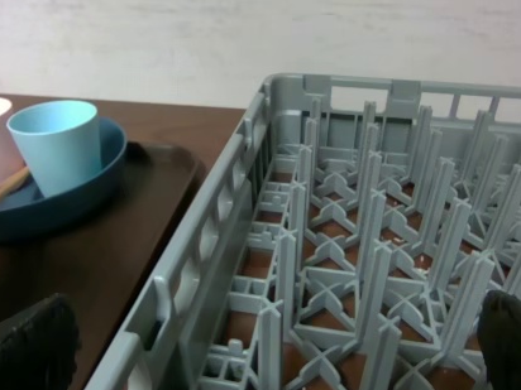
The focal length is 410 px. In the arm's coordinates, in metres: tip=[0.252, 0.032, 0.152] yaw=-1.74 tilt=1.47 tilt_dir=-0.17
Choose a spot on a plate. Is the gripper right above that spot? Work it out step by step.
Plate: at (18, 212)
Where the gripper would land: below the picture
Gap right in the picture ≈ -0.205 m
Gap up in the picture ≈ 0.204 m
Picture right, in the arm's axes = (cos(yaw), sin(yaw)) = (cos(-1.74), sin(-1.74)) = (-0.168, -0.986)
Picture up, in the arm's axes = (-sin(yaw), cos(yaw)) = (0.986, -0.168)
Move = gap right × picture right + gap up × picture up = -0.205 × (-0.168, -0.986) + 0.204 × (0.986, -0.168) = (0.236, 0.168) m
New position = tip + move = (0.252, 0.032) + (0.236, 0.168) = (0.488, 0.200) m
Length of the move = √(0.236² + 0.168²) = 0.290 m
Lined up (within 0.02 m)? 0.290 ≥ 0.02, so no
